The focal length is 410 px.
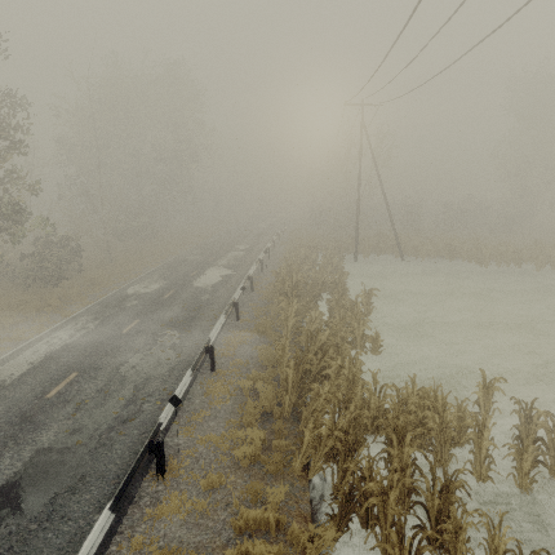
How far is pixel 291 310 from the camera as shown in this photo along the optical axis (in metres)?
16.1

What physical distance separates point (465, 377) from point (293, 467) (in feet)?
25.3

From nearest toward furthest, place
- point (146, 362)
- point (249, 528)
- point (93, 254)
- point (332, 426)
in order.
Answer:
1. point (249, 528)
2. point (332, 426)
3. point (146, 362)
4. point (93, 254)

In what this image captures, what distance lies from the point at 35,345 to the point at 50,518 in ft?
33.8

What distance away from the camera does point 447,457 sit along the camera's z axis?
31.3ft

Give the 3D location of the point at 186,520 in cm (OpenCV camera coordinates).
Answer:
(-164, 448, 853)

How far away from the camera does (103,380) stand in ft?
45.4

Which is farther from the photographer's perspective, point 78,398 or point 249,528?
point 78,398

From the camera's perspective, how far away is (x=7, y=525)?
8462 millimetres

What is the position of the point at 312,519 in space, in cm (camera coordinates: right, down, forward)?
(74, 460, 856)

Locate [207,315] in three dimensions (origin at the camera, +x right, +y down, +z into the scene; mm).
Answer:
(-3141, 1636, 19746)

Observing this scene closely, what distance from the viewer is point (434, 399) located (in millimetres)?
10497

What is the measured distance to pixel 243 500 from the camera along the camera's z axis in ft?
29.1

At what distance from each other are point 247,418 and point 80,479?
3754 mm

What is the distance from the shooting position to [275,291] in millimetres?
21108

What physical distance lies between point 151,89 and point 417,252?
27680 millimetres

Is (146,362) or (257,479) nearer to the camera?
(257,479)

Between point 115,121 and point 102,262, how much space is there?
13957mm

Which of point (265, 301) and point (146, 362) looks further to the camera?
point (265, 301)

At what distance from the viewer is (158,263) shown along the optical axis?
1290 inches

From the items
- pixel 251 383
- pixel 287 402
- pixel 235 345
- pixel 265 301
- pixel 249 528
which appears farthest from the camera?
pixel 265 301

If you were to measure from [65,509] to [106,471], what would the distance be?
1064 mm

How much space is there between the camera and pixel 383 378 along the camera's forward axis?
14505 millimetres
